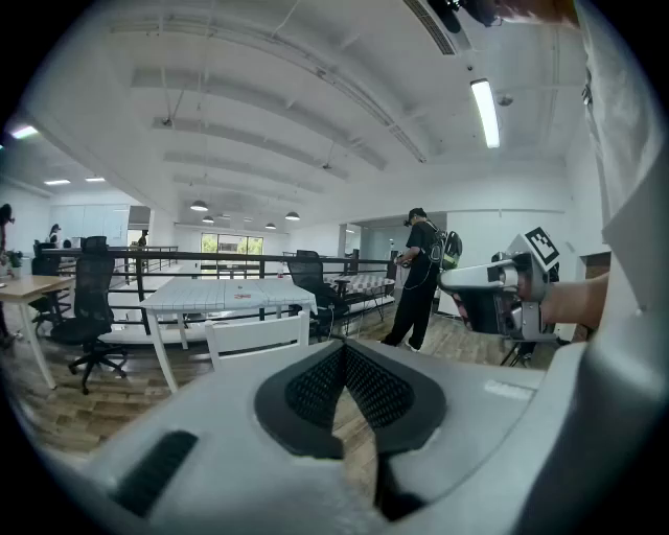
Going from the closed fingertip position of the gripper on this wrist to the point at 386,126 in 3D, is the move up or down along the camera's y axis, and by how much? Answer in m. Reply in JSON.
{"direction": "up", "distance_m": 2.415}

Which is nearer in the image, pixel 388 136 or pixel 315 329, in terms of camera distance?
pixel 315 329

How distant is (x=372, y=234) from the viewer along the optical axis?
6.110 metres

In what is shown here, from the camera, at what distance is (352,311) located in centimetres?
269.6

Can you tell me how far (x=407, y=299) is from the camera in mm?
1653

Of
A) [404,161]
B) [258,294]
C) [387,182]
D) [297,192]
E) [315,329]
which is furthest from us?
[297,192]

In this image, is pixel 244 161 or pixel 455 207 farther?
pixel 244 161

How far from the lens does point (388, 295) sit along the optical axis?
12.393 ft

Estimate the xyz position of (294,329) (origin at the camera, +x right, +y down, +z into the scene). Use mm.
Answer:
(-170, 253, 587)

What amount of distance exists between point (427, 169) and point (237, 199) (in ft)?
21.816

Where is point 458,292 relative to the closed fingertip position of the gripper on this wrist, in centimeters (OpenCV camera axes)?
(14.4, -2.0, 5.9)

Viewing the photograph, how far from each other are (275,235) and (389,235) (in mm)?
4603

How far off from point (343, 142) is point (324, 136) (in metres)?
0.480

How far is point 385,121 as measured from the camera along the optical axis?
2.000 meters

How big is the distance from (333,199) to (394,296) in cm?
399.7

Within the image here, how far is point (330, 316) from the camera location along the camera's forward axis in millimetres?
1570

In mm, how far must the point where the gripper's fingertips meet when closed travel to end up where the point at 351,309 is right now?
2744

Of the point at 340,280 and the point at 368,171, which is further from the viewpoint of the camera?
the point at 368,171

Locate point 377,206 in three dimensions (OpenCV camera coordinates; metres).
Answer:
(1.123, -1.649, 4.147)

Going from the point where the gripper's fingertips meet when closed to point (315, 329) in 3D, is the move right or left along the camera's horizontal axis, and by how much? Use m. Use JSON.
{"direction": "left", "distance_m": 0.279}

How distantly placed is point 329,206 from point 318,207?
78.1 centimetres

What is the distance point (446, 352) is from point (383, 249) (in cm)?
451.9

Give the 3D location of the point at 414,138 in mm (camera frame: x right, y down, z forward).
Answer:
(1445, -2394, 2308)

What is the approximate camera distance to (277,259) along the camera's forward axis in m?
1.903

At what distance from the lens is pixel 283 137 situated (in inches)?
119.62

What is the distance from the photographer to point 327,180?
501.8 centimetres

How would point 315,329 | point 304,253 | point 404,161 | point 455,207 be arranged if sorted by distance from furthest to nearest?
point 404,161
point 455,207
point 304,253
point 315,329
